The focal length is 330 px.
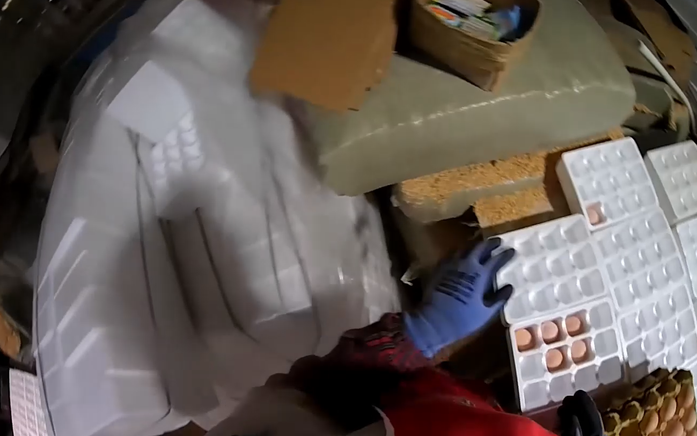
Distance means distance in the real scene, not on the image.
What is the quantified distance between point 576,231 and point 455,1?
0.57m

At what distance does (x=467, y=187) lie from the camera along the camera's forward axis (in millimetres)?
707

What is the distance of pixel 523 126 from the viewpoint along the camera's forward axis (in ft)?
1.76

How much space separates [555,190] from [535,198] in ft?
0.19

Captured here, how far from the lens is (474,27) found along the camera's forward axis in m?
0.44

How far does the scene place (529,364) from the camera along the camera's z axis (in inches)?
22.36

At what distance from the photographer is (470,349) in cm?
110.9

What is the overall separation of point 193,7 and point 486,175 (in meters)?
0.89

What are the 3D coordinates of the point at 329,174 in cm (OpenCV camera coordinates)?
(-3.1, -7.3, 55.3)

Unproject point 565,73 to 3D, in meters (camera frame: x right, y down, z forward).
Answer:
(0.400, -0.276, 0.469)

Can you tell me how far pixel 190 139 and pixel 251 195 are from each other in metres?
0.24

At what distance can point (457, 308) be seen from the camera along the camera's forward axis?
34.9 cm

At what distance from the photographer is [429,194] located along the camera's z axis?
2.402 ft

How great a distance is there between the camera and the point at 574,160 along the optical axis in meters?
0.62

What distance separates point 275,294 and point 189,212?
30.8 centimetres

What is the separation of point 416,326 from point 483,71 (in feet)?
1.24

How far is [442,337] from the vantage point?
0.34 m

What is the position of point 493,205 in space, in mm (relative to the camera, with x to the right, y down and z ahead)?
(342, -35, 727)
